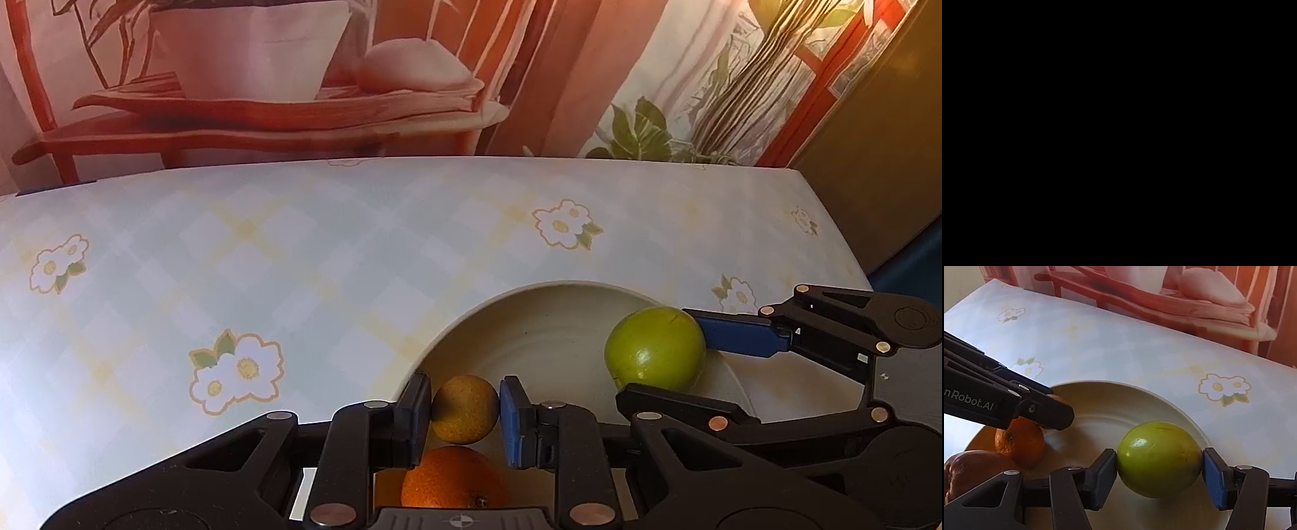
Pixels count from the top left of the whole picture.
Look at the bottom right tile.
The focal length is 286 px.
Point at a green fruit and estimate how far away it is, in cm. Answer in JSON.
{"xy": [1160, 459], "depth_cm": 12.6}
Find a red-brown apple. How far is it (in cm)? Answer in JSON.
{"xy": [969, 476], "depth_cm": 12.9}
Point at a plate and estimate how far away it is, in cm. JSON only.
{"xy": [1112, 389], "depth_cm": 21.3}
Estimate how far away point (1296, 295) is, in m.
0.30
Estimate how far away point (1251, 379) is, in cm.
24.9
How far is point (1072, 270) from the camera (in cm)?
46.2
